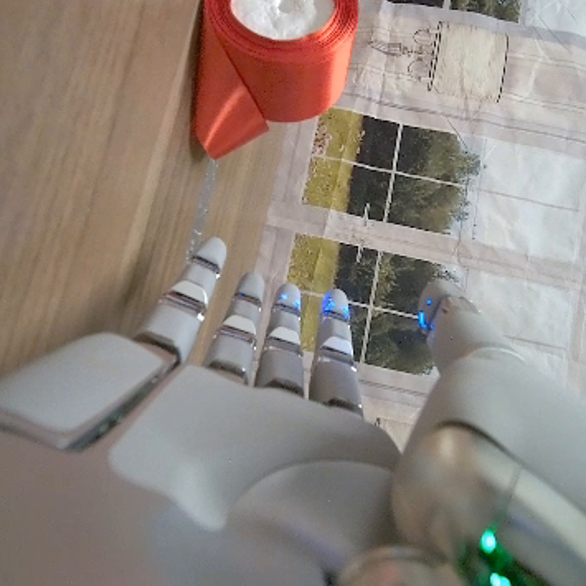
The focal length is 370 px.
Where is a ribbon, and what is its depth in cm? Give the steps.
Pixel: (269, 80)
Endpoints: (198, 75), (345, 75)
Size in the image = 345 - 198 = 147 px
True size ≈ 8.5 cm
Depth = focal length · true size / size in the image = 370 · 8.5 / 147 = 21.4 cm
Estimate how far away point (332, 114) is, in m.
0.563
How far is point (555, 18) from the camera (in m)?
0.587
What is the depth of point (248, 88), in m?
0.209
